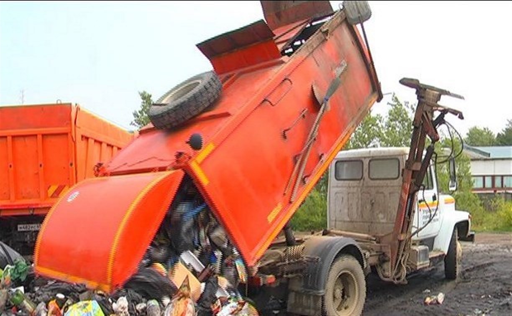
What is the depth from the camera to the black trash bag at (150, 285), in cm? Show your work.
Opposite edges: (132, 275), (173, 294)
True size across the view ~ 32.8 cm
Size in pixels = sqrt((173 - 132)**2 + (294 - 275)**2) = 45 px
Focal length ~ 500 px
Distance = focal length * true size / size in pixels = 500 * 32.8 / 45 = 364.4 cm
